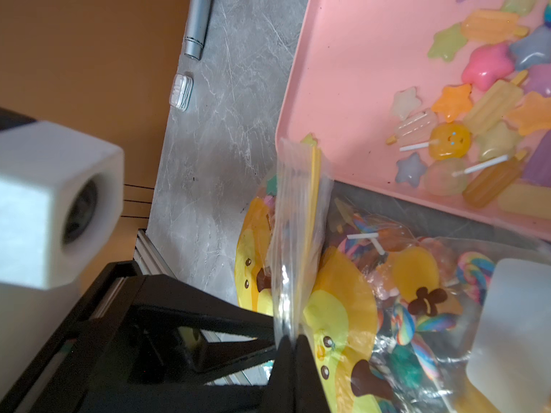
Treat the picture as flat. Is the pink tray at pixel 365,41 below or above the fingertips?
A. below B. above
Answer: B. above
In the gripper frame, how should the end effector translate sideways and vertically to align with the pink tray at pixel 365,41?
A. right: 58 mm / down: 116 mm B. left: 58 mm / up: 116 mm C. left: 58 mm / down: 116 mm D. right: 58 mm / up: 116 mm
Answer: D. right: 58 mm / up: 116 mm
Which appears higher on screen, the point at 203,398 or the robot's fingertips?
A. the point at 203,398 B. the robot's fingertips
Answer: B. the robot's fingertips
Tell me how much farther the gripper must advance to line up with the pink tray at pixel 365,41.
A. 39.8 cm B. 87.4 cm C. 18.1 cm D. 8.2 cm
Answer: C. 18.1 cm
